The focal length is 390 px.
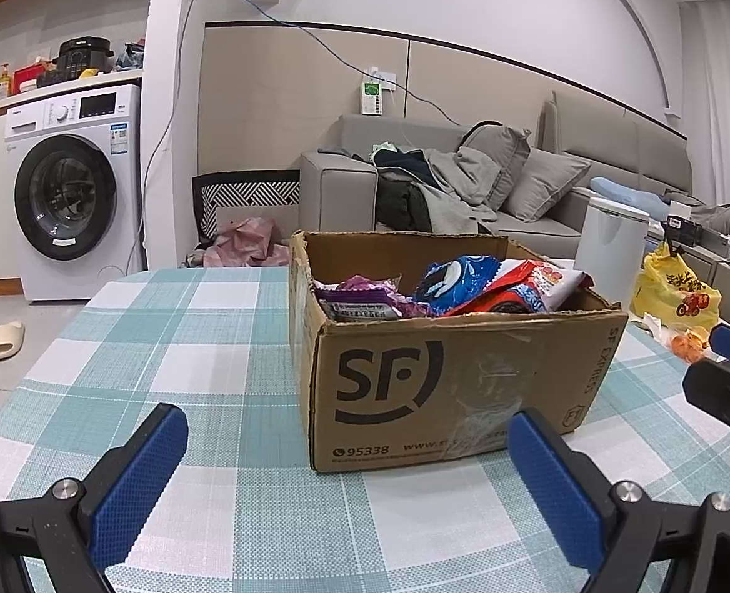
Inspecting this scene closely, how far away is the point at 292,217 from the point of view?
73.89 inches

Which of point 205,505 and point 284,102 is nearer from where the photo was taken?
point 205,505

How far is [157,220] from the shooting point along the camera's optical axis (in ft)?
4.180

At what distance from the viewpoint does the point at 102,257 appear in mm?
1218

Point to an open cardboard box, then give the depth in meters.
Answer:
(445, 398), 0.201 meters

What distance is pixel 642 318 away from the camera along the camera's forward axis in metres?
0.622

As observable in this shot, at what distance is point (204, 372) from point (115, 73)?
1.361 meters

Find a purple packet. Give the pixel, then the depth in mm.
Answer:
[366, 304], 183 mm

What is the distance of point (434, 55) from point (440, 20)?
231mm

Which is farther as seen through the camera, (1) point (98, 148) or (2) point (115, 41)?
(2) point (115, 41)

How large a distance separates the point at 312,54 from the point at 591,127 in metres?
1.739

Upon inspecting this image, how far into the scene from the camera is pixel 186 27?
3.568 feet

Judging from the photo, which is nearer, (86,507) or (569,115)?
(86,507)

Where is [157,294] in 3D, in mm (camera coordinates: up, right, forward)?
(3, -252, 421)

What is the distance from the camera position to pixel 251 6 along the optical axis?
1445mm

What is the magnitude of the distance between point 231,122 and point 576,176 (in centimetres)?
165.2

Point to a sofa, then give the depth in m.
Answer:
(540,235), 1.422 m

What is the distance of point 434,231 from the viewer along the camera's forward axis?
124.7 cm

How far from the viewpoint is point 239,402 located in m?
0.266

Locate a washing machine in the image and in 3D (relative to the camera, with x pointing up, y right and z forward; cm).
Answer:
(73, 199), at (38.7, -114.1, 116.2)

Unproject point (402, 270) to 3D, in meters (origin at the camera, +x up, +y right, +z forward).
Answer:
(0.023, 0.033, 0.332)
